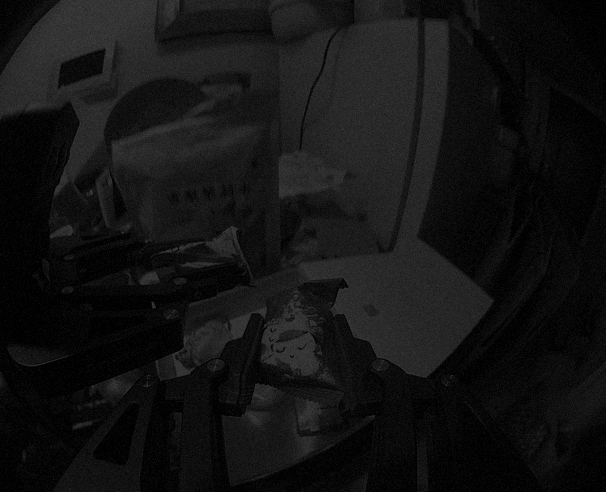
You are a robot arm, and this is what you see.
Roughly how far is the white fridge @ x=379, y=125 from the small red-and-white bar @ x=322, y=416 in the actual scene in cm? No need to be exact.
47
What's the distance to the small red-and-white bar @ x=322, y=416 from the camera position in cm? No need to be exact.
21
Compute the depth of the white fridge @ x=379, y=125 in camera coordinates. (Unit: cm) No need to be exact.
37
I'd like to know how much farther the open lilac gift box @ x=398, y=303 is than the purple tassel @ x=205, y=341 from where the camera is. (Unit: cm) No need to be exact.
5
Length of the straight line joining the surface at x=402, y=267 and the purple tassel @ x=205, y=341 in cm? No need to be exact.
35
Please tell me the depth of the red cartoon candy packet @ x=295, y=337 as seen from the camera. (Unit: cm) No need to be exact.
9
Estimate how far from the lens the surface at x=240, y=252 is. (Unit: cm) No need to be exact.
16
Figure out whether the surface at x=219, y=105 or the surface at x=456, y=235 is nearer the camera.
surface at x=219, y=105
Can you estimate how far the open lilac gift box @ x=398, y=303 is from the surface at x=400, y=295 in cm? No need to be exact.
2
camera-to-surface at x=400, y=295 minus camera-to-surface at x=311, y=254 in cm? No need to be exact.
-6
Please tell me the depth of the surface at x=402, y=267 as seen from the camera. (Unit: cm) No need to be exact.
40
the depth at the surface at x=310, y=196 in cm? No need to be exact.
46
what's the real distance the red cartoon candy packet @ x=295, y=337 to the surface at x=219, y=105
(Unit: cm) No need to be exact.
23
